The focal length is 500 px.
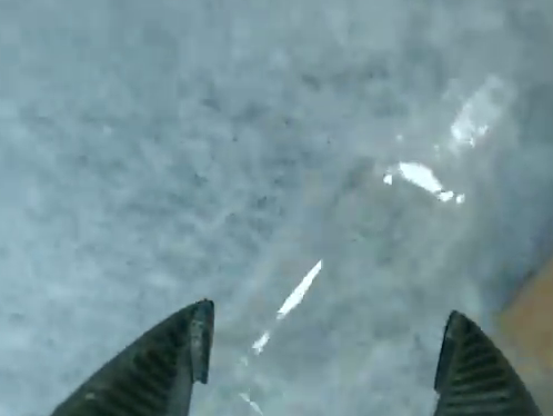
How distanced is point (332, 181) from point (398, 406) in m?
0.068

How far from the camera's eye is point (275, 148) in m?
0.148

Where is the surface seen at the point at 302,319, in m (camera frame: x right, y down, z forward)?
(0.008, 0.033, 0.148)

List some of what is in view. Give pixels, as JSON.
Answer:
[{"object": "clear bottle", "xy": [339, 258]}]

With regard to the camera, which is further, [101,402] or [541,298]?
[541,298]

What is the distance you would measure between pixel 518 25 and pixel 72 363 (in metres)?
0.165

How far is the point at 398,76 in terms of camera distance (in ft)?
0.470

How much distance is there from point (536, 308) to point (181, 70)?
0.384ft

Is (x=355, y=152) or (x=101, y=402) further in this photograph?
(x=355, y=152)

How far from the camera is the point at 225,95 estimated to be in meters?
0.150

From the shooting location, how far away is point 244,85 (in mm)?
150

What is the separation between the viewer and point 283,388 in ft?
0.489

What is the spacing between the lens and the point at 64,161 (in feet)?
0.519

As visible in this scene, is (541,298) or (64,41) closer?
(541,298)

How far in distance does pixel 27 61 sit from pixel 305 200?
3.92 inches

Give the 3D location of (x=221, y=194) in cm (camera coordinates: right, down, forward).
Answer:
(-1.7, -0.4, 15.1)

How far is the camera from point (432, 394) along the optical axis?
0.469ft

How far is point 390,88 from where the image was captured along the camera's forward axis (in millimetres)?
144
